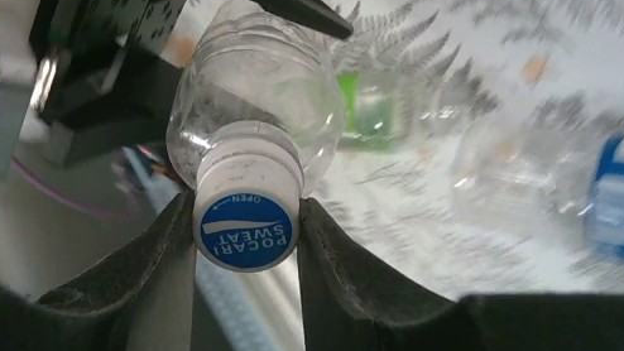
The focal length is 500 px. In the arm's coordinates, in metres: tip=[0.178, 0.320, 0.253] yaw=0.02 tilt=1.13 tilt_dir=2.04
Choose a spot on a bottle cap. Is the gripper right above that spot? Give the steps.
Bottle cap: at (249, 214)
Spot straight below the gripper: (249, 204)
Offset right in the image: about 0.015 m
Offset up in the image: about -0.001 m
Image right, in the arm's axes = (cos(yaw), sin(yaw)) = (cos(0.02), sin(0.02)) = (1.000, 0.020)
Image up, in the arm's axes = (-sin(yaw), cos(yaw)) = (-0.020, 1.000)
Move = offset right * image right + offset up * image up = 0.015 * (1.000, 0.020) + (-0.001) * (-0.020, 1.000) = (0.015, -0.001) m
New position = tip + move = (0.178, 0.320) + (0.015, -0.001) = (0.193, 0.319) m
Distance to move = sqrt(0.015^2 + (-0.001)^2) = 0.015 m
Lined up (within 0.02 m)? 0.015 < 0.02, so yes
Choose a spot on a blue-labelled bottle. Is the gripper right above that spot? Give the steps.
Blue-labelled bottle: at (619, 187)
Spot straight below the gripper: (249, 204)
Offset right in the image: about 0.071 m
Offset up in the image: about 0.006 m
Image right, in the arm's axes = (cos(yaw), sin(yaw)) = (cos(0.02), sin(0.02)) = (1.000, 0.020)
Image up, in the arm's axes = (-sin(yaw), cos(yaw)) = (-0.020, 1.000)
Move = offset right * image right + offset up * image up = 0.071 * (1.000, 0.020) + 0.006 * (-0.020, 1.000) = (0.071, 0.007) m
New position = tip + move = (0.178, 0.320) + (0.071, 0.007) = (0.249, 0.327) m
Distance to move = sqrt(0.071^2 + 0.007^2) = 0.071 m
Lined up (within 0.02 m)? 0.071 >= 0.02, so no
